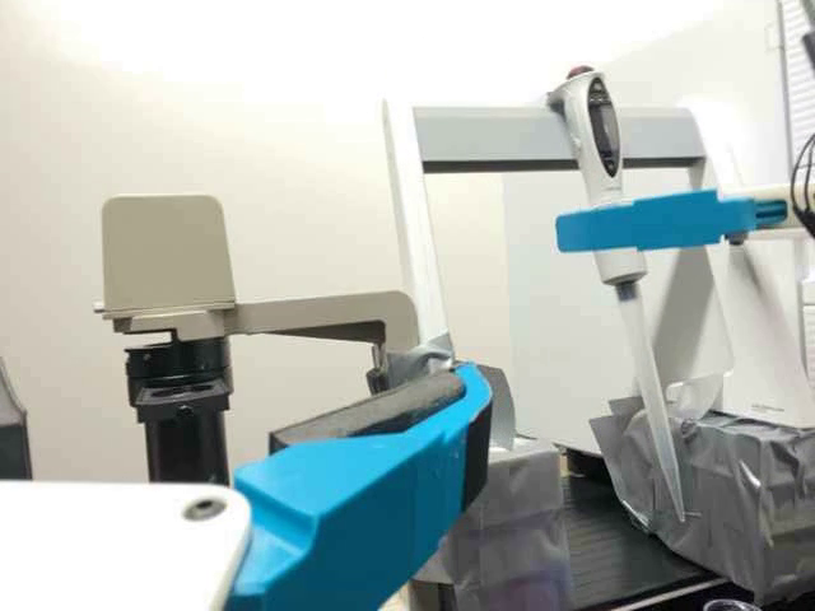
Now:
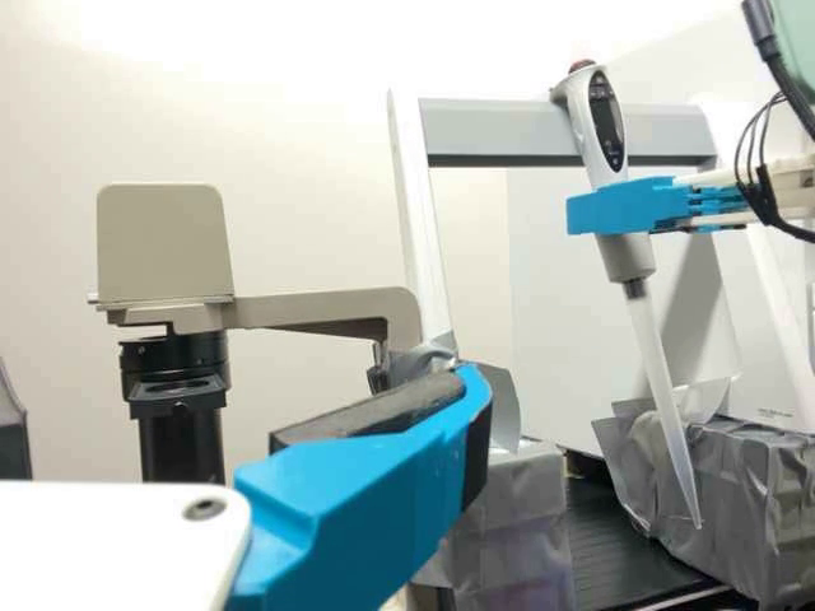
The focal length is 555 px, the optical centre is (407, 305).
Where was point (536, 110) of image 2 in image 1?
[533, 116]
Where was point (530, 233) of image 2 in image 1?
[526, 235]
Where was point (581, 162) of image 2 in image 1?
[577, 166]
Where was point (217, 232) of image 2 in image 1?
[218, 241]
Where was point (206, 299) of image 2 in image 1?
[209, 306]
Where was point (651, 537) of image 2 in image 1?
[649, 533]
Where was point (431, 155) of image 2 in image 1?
[426, 162]
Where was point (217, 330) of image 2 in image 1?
[219, 336]
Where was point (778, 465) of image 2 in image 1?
[770, 458]
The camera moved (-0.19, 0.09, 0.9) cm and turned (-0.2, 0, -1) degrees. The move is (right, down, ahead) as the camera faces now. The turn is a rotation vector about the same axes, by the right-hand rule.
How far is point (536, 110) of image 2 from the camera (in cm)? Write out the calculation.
Match in image 1: (533, 116)
Lens distortion: small
Without the rotation = (533, 116) rotated by (0.2, 0, 1) degrees = (536, 116)
Parallax in y = 116 − 110 = 6 px, too small to triangulate
Depth ≈ 42.8 cm
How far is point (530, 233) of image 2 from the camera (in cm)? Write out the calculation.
Match in image 1: (526, 235)
Lens distortion: small
Without the rotation = (526, 235) rotated by (0.2, 0, 1) degrees = (527, 235)
Parallax in x = 527 − 530 = -3 px, too small to triangulate
Depth ≈ 70.7 cm
